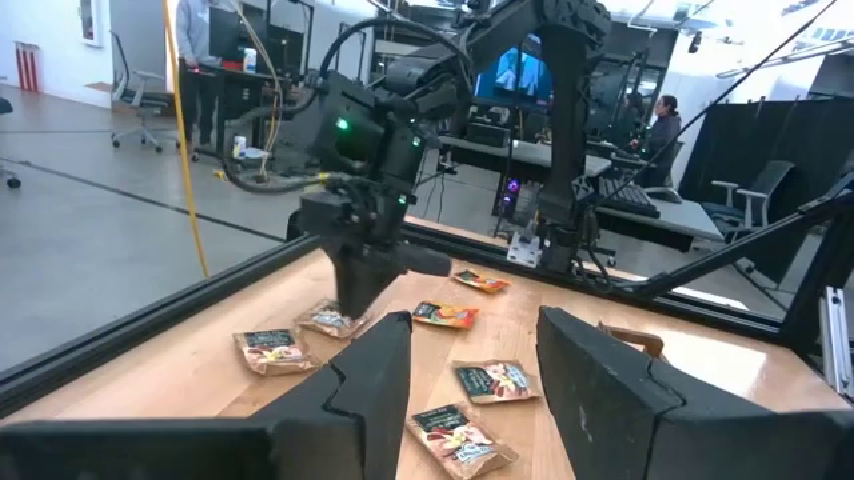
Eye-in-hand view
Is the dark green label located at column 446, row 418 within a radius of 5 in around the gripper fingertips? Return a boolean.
False
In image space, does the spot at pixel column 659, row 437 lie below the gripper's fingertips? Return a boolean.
True
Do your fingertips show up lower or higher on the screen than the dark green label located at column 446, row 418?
Higher
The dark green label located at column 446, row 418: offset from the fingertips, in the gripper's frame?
0.1 in right; 7.9 in down; 7.5 in forward
